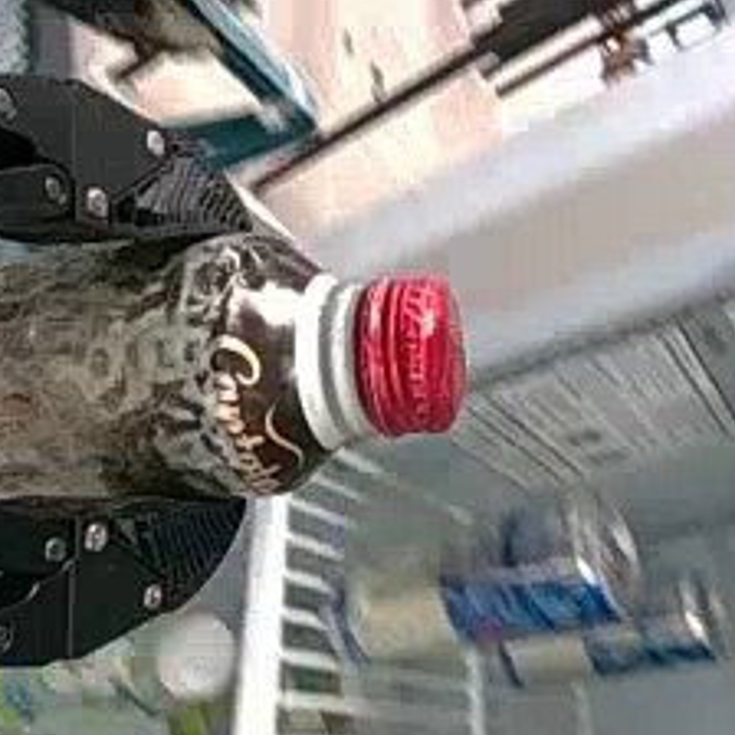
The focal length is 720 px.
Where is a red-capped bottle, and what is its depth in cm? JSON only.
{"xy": [142, 369], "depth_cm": 13.1}
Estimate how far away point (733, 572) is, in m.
0.533
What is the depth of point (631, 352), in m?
0.334
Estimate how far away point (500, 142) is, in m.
0.269
